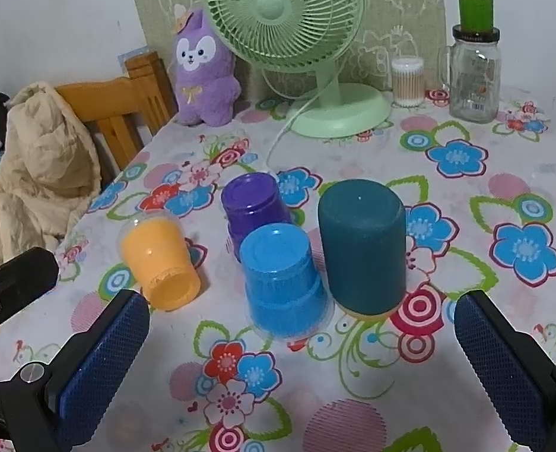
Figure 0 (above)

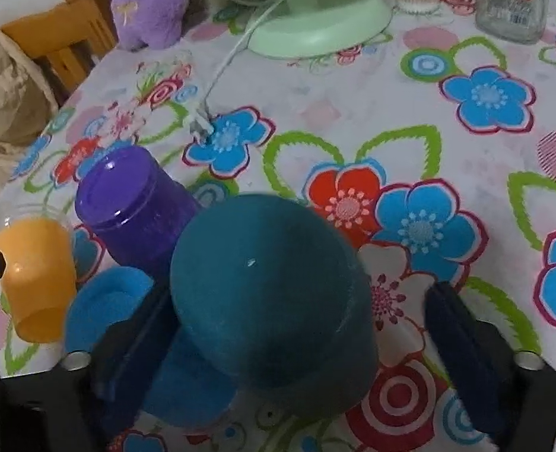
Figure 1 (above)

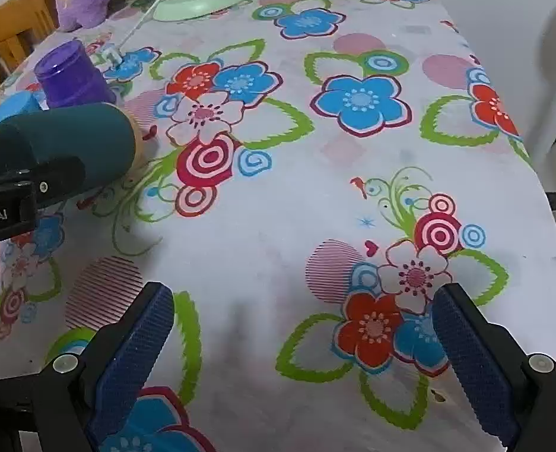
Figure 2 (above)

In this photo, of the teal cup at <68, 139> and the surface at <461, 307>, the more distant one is the teal cup at <68, 139>.
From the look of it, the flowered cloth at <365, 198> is 8.7 inches from the camera.
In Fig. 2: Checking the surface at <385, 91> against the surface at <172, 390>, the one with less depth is the surface at <172, 390>.
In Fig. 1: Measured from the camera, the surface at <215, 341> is 3.6 inches away.
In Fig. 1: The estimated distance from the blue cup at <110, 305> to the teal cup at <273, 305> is 3.4 inches.
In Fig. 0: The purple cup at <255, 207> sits 12.3 inches from the camera.
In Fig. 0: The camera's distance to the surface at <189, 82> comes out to 23.8 inches.
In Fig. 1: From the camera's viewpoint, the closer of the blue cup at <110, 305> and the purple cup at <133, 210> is the blue cup.
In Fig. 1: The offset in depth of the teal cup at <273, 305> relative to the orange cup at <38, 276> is -4.5 inches.
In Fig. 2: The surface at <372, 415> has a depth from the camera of 5.9 inches.
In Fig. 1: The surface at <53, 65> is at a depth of 24.6 inches.
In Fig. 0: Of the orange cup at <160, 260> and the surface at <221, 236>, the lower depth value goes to the orange cup at <160, 260>.
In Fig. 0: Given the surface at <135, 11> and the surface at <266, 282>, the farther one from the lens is the surface at <135, 11>.
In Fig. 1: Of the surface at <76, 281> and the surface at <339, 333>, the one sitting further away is the surface at <76, 281>.
